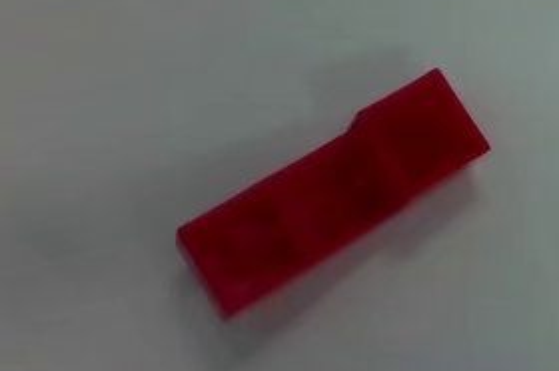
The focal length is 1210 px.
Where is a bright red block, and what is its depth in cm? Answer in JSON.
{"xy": [414, 138], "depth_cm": 18.9}
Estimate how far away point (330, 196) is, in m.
0.19
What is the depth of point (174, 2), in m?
0.20
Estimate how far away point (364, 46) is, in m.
0.20
